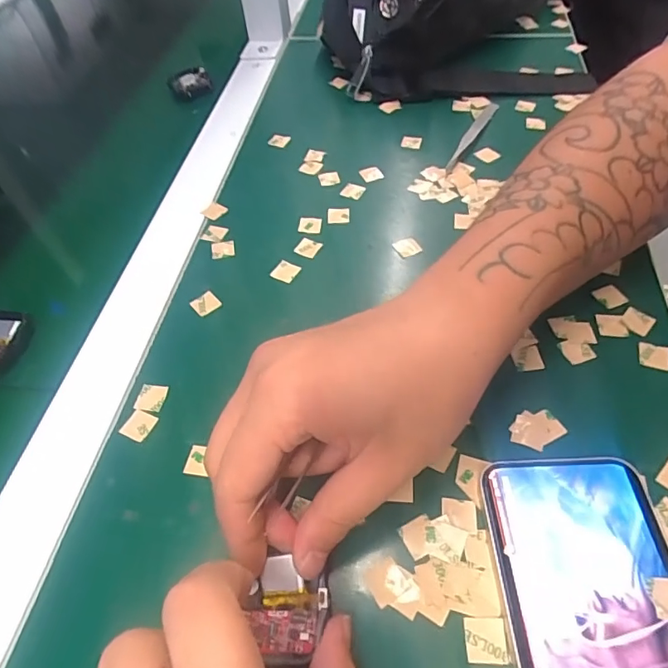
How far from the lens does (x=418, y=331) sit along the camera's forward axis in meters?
0.188

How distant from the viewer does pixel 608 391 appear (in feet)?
0.838

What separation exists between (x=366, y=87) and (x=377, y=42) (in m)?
0.037

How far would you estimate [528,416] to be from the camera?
0.804 ft

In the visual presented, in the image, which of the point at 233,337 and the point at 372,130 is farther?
the point at 372,130

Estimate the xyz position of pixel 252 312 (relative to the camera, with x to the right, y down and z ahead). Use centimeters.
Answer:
(-5.0, -1.3, 30.4)

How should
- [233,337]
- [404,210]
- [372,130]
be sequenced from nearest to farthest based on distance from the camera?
[233,337] < [404,210] < [372,130]

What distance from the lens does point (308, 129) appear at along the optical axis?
16.72 inches

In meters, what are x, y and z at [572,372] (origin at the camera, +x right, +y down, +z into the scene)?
(0.128, 0.021, 0.263)

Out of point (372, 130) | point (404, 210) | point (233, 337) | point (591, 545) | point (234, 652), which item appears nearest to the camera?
point (234, 652)

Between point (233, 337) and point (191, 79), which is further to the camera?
point (191, 79)

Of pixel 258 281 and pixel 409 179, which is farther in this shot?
pixel 409 179

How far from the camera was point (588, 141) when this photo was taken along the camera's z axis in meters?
0.253

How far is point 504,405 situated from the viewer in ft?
0.821

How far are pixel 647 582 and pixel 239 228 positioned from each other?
0.302 metres

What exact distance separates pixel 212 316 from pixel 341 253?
95 millimetres

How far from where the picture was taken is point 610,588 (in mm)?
191

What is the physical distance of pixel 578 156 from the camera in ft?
0.818

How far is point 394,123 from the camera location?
1.409 ft

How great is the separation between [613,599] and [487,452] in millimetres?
73

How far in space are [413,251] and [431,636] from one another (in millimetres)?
217

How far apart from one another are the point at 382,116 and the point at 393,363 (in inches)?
13.04

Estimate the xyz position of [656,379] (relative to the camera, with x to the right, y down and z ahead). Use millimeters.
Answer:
(169, 24, 258)
